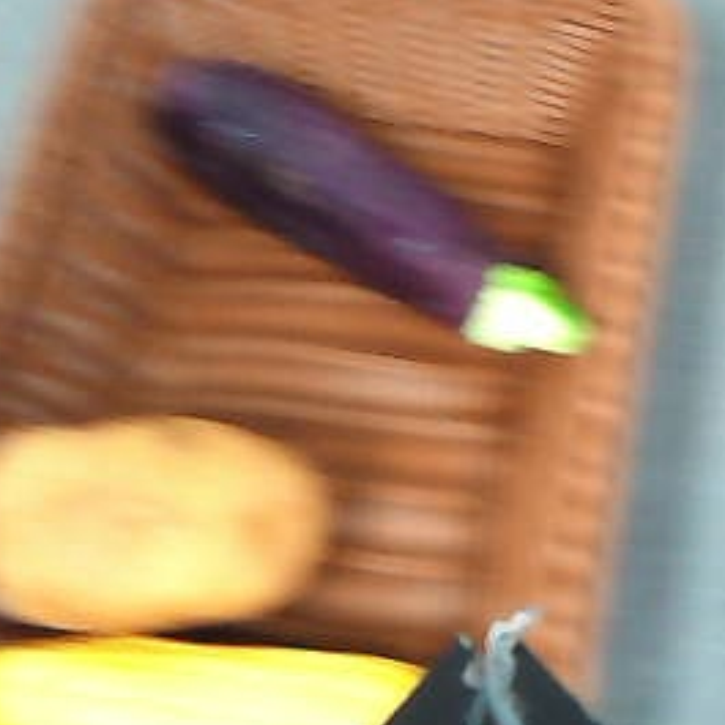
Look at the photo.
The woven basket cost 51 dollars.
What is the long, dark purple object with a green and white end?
An eggplant
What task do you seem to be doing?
Picking or placing produce in a basket
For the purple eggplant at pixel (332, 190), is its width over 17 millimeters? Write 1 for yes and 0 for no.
1
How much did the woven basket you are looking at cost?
The woven basket cost 51 dollars.
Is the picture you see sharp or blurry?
Blurry, as if from motion
